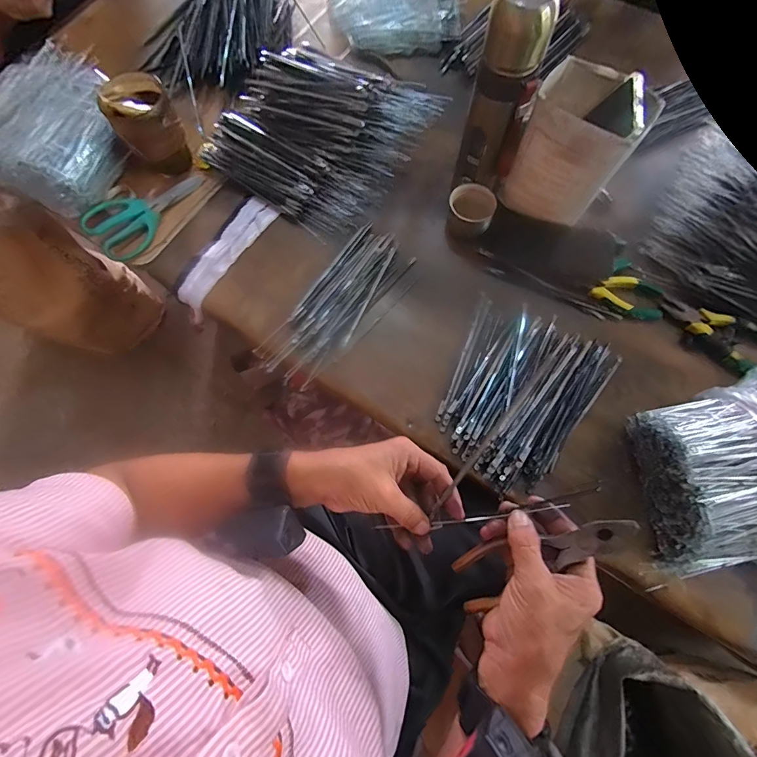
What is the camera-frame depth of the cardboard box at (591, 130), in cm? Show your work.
Opposite edges: (622, 72), (520, 214)
True size across the line of sight: about 22.7 cm
Size in pixels = sqrt((622 - 520)^2 + (214 - 72)^2) = 175 px
Focal length: about 380 px
Distance from the camera = focal length * true size / size in pixels = 380 * 22.7 / 175 = 49.3 cm
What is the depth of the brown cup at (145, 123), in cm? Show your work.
Opposite edges: (117, 76), (177, 175)
True size across the line of sight: about 16.9 cm
Size in pixels = sqrt((177 - 117)^2 + (175 - 76)^2) = 116 px
Distance from the camera = focal length * true size / size in pixels = 380 * 16.9 / 116 = 55.4 cm
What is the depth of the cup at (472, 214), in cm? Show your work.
Opposite edges: (471, 182), (471, 239)
True size across the line of sight: about 8.0 cm
Size in pixels = 239 - 182 = 57 px
Distance from the camera = focal length * true size / size in pixels = 380 * 8.0 / 57 = 53.3 cm
